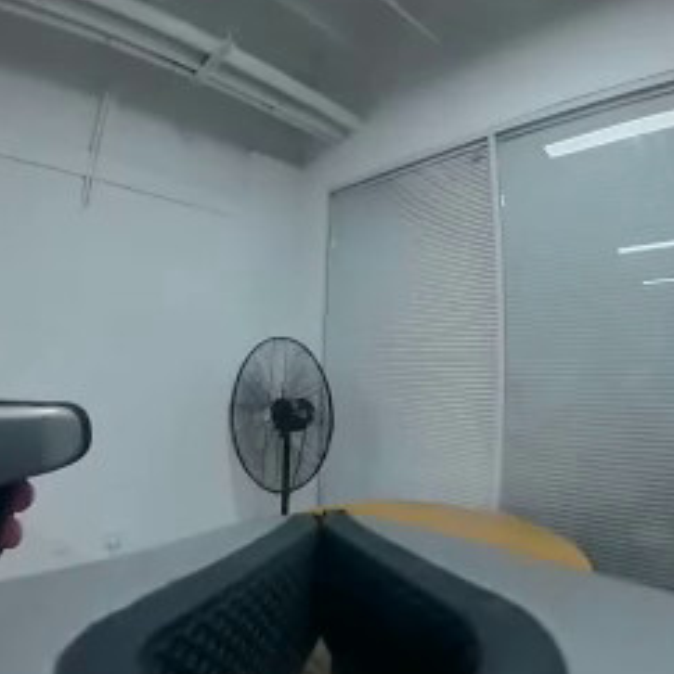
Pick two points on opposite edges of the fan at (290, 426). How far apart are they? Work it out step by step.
Physical size ~ 53.7 cm
Endpoints: (232, 426), (332, 426)
Apparent size = 332 - 232 = 100 px
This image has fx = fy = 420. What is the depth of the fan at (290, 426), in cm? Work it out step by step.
Distance from the camera = focal length * physical size / apparent size = 420 * 53.7 / 100 = 225.5 cm
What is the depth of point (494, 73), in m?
1.806
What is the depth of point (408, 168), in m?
2.171
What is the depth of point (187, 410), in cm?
216.1
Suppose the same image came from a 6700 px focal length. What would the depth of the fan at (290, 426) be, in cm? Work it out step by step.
Distance from the camera = focal length * physical size / apparent size = 6700 * 53.7 / 100 = 3597.9 cm
